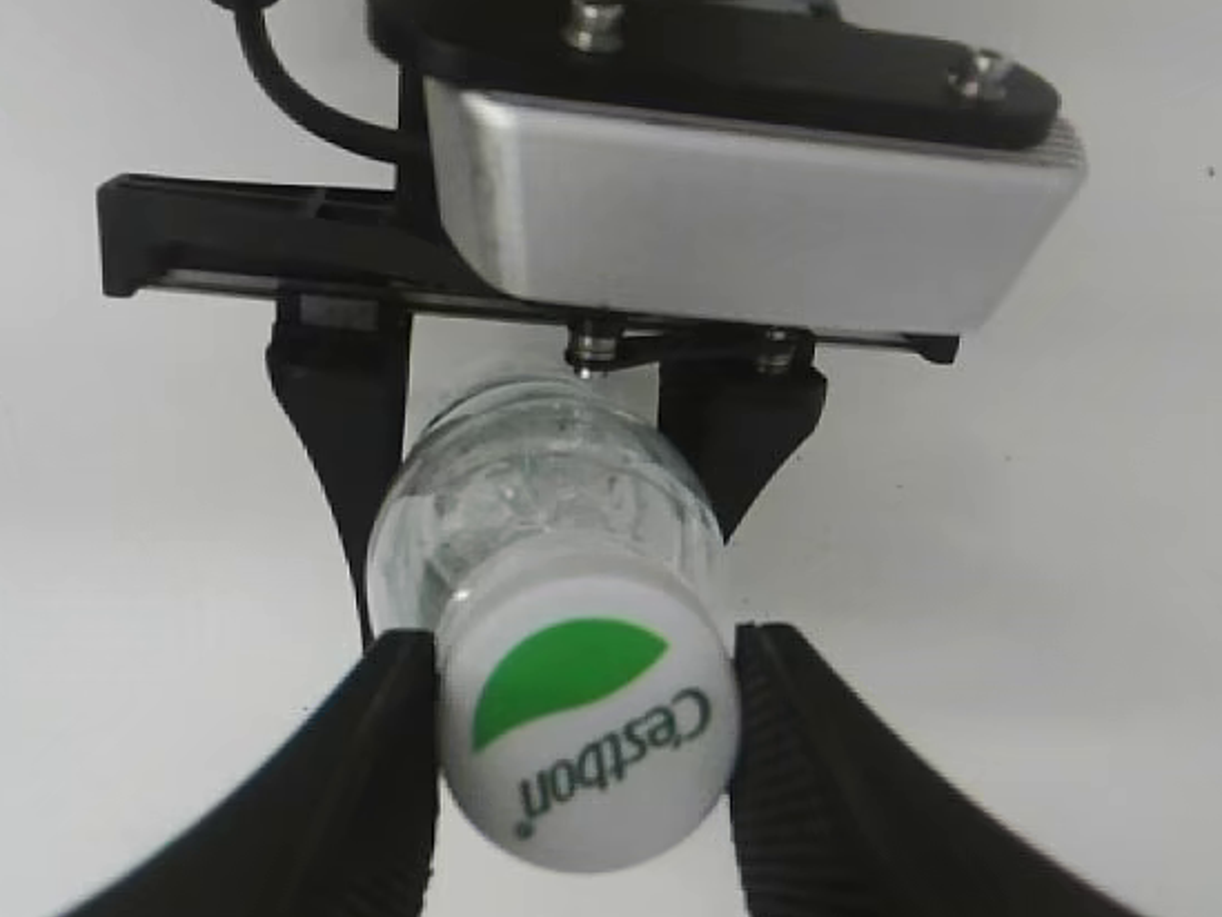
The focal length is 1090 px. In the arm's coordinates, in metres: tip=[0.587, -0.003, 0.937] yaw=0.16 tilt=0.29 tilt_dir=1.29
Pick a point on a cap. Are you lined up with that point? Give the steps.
Cap: pixel (586, 746)
Where the gripper would land: (587, 708)
Offset right in the picture ≈ -0.002 m
Offset up in the picture ≈ 0.001 m
Picture right, in the arm's axes = (cos(yaw), sin(yaw)) = (cos(0.16), sin(0.16)) = (0.987, 0.159)
Picture up, in the arm's axes = (-sin(yaw), cos(yaw)) = (-0.159, 0.987)
Move = offset right × picture right + offset up × picture up = -0.002 × (0.987, 0.159) + 0.001 × (-0.159, 0.987) = (-0.002, 0.001) m
New position = tip + move = (0.587, -0.003) + (-0.002, 0.001) = (0.585, -0.002) m
Length of the move = √((-0.002)² + 0.001²) = 0.002 m
Lined up (within 0.02 m)? 0.002 < 0.02, so yes
